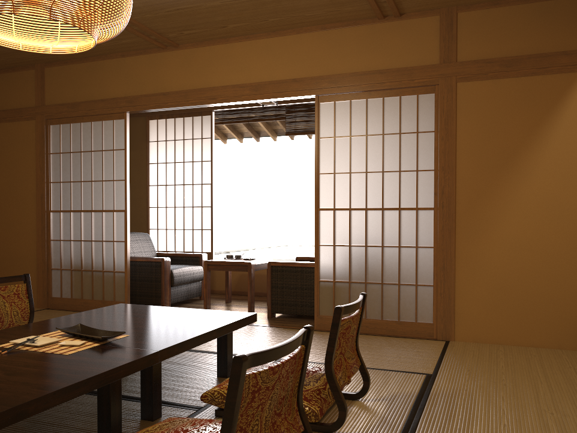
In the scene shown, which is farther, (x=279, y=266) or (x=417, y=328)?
(x=279, y=266)

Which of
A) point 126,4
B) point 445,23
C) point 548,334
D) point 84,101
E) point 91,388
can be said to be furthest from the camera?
point 84,101

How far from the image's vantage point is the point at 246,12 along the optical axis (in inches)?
163

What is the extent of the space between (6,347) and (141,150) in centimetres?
504

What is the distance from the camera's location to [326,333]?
4245mm

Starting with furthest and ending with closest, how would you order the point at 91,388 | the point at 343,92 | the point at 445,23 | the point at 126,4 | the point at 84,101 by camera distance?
the point at 84,101
the point at 343,92
the point at 445,23
the point at 126,4
the point at 91,388

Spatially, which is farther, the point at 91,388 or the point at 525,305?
the point at 525,305

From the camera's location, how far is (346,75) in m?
4.29

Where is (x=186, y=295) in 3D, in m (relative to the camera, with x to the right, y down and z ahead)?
(-1.10, 0.85, 5.74)

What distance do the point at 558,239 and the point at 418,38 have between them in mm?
1810

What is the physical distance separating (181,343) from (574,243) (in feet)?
9.29

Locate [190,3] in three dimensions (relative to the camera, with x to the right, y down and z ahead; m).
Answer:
(-0.72, -1.56, 3.97)

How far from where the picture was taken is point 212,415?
8.05 ft

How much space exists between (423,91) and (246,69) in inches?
60.1

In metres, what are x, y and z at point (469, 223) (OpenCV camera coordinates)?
(1.35, 0.05, 3.96)

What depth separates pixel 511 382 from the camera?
9.67 feet

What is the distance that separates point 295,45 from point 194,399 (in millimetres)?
3009

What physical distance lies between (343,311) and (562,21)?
2.84m

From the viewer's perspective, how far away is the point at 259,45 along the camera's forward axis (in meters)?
4.59

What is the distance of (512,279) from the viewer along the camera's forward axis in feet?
12.6

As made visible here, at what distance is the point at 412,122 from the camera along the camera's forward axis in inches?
296

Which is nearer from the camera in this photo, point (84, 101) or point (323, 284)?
point (84, 101)

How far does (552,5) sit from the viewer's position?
377 centimetres
